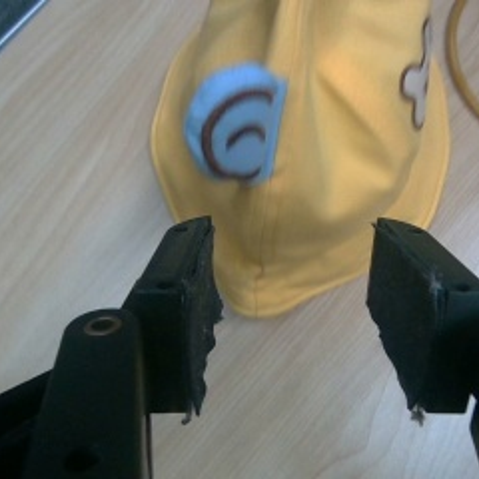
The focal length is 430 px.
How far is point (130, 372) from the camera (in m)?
0.062
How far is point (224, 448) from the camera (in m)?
0.246
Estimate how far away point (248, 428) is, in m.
0.247
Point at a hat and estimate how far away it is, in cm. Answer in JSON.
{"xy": [302, 134], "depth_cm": 17.3}
